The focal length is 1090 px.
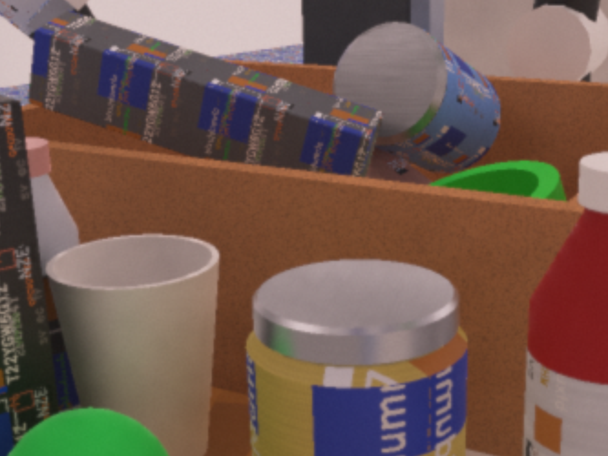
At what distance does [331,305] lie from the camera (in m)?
0.39

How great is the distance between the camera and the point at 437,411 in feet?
1.26

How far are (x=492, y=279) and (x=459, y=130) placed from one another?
8.69 inches

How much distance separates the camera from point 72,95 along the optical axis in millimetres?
620

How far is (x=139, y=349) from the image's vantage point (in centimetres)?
45.7

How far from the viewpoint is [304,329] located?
375mm

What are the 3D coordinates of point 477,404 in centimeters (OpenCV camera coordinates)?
(7.9, 8.0, 48.9)

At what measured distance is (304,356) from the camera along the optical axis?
37.7 centimetres

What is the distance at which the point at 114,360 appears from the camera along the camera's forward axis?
0.46 meters

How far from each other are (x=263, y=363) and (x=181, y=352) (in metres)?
0.09

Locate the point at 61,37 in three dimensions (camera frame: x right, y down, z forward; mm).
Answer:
(-133, -104, 607)

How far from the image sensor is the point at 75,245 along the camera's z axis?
51.1 centimetres
